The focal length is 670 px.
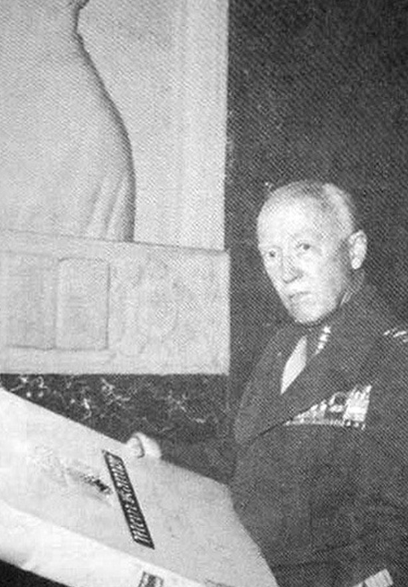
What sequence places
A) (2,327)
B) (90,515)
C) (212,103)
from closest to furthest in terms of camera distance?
1. (90,515)
2. (2,327)
3. (212,103)

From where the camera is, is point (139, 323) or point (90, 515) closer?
point (90, 515)

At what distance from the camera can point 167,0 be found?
46.0 inches

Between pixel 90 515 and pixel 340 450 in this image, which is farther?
pixel 340 450

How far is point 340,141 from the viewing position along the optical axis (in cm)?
125

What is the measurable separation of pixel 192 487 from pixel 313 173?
0.59 metres

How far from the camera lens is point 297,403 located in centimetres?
113

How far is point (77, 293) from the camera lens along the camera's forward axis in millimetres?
1061

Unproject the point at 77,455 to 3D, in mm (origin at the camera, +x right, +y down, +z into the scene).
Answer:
(-176, 224, 927)

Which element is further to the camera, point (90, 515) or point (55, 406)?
point (55, 406)

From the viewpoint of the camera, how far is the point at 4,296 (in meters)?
1.01

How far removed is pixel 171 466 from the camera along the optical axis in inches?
42.5

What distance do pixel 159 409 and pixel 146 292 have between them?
0.66ft

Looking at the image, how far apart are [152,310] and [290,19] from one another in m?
0.60

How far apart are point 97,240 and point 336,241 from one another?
1.37 ft

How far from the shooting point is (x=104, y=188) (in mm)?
1120

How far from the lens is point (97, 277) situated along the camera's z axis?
1081mm

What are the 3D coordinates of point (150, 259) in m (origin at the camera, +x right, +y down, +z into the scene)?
(-0.09, -0.06, 1.13)

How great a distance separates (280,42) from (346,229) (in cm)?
37

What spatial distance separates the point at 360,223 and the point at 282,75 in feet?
1.01

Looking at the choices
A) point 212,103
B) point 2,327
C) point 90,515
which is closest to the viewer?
point 90,515

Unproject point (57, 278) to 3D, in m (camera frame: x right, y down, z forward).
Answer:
(-0.23, -0.02, 1.05)

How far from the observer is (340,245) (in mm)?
1185
